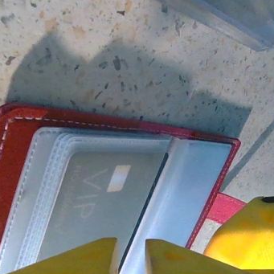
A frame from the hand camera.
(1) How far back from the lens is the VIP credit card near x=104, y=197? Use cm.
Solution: 11.4 cm
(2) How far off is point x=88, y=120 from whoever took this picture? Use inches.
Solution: 4.0 in
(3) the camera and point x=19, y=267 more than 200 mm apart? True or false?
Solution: false
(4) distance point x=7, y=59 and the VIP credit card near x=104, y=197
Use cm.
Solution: 5.9 cm
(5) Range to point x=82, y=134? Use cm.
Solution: 9.5 cm
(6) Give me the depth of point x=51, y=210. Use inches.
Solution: 3.8 in
